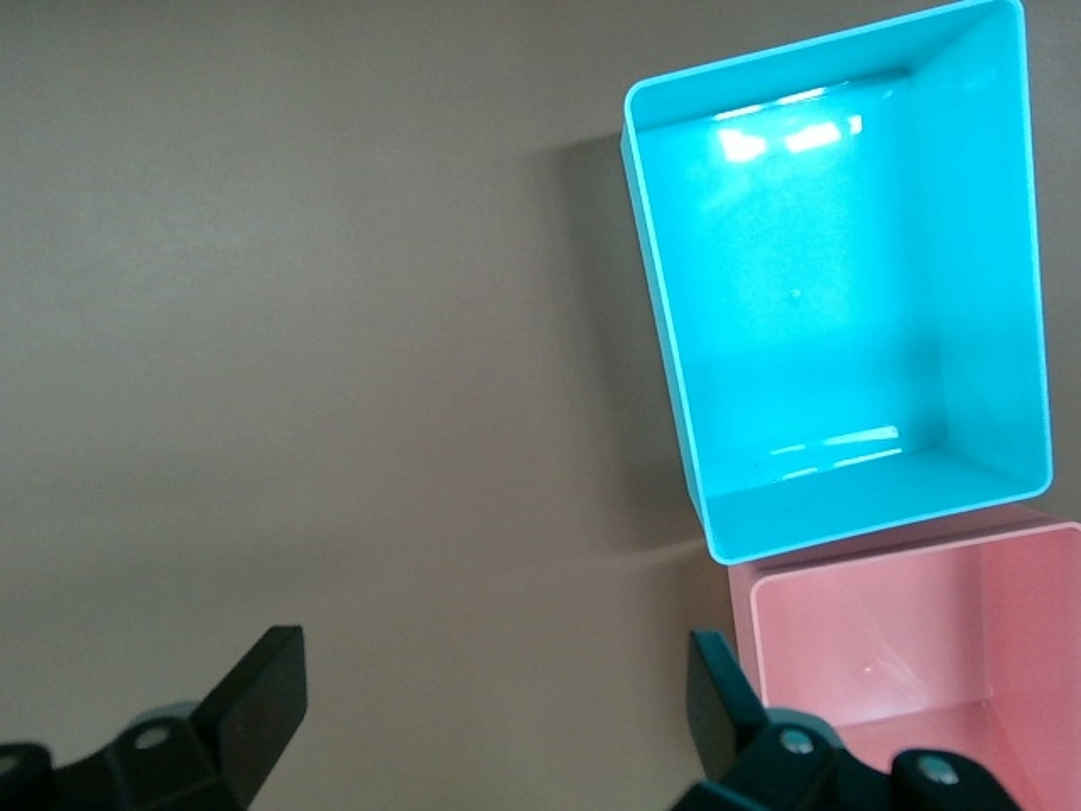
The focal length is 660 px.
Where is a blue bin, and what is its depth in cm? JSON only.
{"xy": [835, 198], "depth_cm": 49.8}
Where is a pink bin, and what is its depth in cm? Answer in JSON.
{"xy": [921, 634], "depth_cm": 57.6}
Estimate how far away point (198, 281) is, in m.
0.50
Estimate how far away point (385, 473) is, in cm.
53.4
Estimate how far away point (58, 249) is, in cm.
49.3
